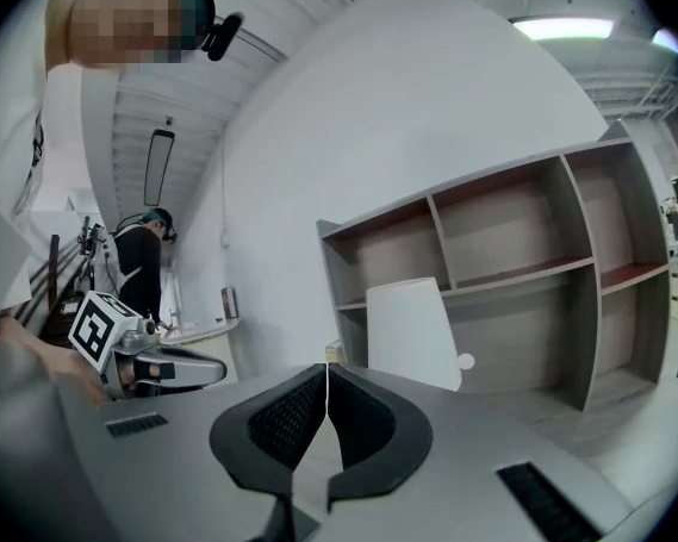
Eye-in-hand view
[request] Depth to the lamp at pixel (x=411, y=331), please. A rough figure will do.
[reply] Its depth is about 24 centimeters.
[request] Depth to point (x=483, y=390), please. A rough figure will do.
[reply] Its depth is about 39 centimeters.
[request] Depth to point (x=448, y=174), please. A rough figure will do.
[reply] Its depth is about 44 centimeters.
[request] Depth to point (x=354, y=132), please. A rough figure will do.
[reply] Its depth is about 60 centimeters.
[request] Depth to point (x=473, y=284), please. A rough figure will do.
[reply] Its depth is about 34 centimeters.
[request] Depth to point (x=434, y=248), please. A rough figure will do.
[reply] Its depth is about 48 centimeters.
